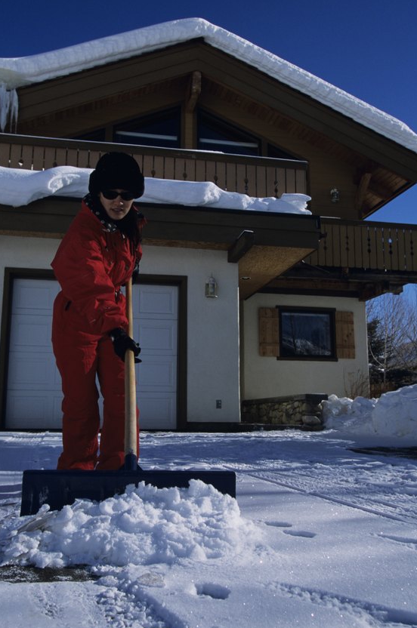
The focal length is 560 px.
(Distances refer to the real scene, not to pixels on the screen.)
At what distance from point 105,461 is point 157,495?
909 millimetres

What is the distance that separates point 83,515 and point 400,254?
11103mm

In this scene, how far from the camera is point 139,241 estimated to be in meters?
3.11

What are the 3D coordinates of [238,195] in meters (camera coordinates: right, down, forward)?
(0.45, -1.80, 8.52)

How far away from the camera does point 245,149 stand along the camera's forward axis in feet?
41.1

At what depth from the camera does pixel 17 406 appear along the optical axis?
25.6ft

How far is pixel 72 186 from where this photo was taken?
7.71 m

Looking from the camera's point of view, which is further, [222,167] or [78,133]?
[78,133]

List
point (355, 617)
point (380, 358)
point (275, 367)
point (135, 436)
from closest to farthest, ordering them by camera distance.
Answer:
point (355, 617)
point (135, 436)
point (275, 367)
point (380, 358)

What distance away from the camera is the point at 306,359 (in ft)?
38.3

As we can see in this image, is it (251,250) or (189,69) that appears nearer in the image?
(251,250)

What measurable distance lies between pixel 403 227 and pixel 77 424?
34.8ft

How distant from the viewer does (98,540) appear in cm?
163

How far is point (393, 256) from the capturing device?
38.5 ft

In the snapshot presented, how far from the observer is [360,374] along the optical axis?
1177cm

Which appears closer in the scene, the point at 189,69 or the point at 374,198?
the point at 189,69

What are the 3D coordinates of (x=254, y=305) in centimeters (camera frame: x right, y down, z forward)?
(96, -18, 1165)

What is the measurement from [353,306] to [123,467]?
34.8ft

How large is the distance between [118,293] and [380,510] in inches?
65.5

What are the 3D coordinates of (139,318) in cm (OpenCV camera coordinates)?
(-104, 6, 843)

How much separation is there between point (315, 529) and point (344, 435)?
16.5ft

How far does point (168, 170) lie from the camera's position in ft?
30.2

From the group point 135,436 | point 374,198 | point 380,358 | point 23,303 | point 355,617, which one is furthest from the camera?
point 380,358
